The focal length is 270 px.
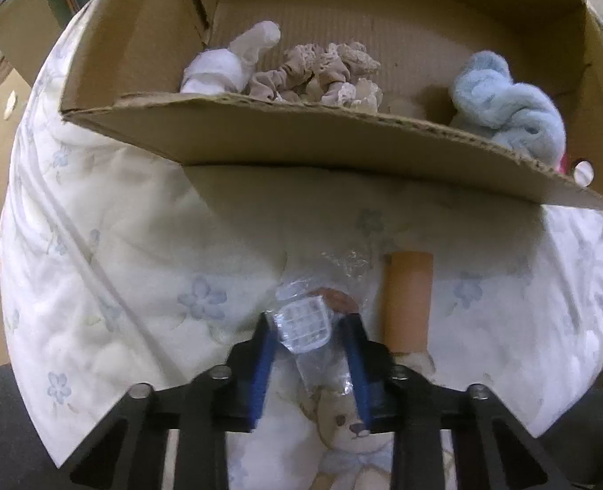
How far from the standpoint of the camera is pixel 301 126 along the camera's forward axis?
62 millimetres

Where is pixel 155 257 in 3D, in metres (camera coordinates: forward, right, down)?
(0.119, -0.070, 0.006)

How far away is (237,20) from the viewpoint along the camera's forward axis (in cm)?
12.9

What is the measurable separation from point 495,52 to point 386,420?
268 mm

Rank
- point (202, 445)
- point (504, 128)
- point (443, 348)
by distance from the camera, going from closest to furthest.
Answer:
point (202, 445) → point (504, 128) → point (443, 348)

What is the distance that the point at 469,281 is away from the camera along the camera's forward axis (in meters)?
0.136

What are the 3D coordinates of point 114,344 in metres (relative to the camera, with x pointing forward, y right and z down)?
(0.109, -0.096, 0.050)

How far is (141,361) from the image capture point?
10.8 cm

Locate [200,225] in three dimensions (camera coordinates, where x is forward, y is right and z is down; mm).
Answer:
(124, -48, -9)

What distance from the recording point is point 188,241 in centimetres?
12.2

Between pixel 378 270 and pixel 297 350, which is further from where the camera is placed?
pixel 378 270

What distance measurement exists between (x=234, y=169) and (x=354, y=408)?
0.131 meters

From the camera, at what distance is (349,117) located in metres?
0.052

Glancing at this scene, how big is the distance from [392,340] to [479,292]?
66 mm

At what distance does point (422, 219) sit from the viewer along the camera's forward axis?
14.0 centimetres

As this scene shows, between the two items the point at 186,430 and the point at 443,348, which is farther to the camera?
the point at 443,348

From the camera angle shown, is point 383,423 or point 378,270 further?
point 378,270

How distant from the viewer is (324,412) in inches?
4.42

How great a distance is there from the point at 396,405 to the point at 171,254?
112mm

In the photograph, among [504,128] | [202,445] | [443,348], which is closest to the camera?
[202,445]

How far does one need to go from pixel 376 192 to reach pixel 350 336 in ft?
0.252

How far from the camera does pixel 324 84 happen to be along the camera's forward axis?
11.0 cm

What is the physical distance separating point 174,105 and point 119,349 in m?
0.121
